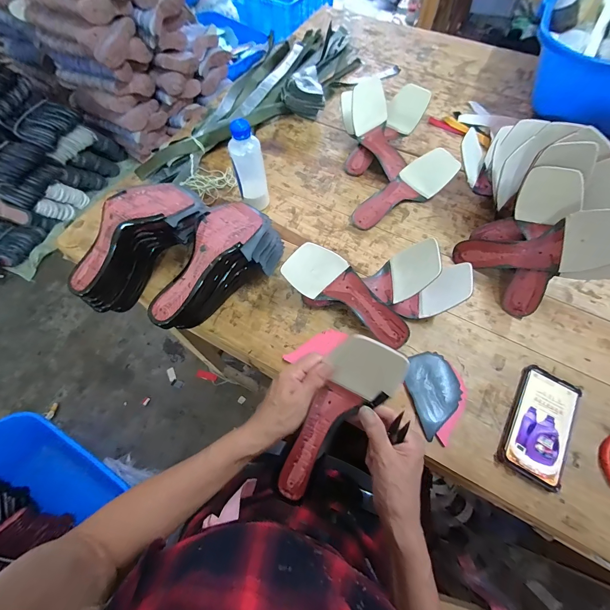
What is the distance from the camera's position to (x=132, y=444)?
3.448 feet

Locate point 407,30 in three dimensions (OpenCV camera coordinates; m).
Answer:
(0.349, -0.937, 1.019)

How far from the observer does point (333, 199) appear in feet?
2.153

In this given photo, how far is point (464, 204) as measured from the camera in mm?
650

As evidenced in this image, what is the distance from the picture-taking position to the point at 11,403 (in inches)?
42.58

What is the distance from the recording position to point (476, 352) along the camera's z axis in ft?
1.647

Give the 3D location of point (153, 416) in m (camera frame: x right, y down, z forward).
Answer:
(-0.552, 0.408, 1.091)

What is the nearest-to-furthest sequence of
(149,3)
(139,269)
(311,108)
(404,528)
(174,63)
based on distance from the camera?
(404,528), (139,269), (311,108), (149,3), (174,63)

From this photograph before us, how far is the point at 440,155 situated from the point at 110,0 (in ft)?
4.903

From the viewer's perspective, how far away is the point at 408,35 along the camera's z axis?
0.995 metres

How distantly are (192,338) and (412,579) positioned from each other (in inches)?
27.74

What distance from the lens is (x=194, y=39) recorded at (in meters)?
1.560

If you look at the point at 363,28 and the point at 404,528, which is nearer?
the point at 404,528

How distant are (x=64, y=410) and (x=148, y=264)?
94.0 cm

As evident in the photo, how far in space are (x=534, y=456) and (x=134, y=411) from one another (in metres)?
1.194

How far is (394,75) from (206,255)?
85.3cm

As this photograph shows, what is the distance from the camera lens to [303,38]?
960mm

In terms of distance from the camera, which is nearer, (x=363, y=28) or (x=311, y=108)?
(x=311, y=108)

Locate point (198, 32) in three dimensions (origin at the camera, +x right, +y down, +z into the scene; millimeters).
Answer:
(-560, -1428, 1567)

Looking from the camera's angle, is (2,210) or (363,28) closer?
(363,28)

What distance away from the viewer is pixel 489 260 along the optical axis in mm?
541

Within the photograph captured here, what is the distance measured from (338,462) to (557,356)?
0.413 metres

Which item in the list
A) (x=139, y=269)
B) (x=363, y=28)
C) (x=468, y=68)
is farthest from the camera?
(x=363, y=28)
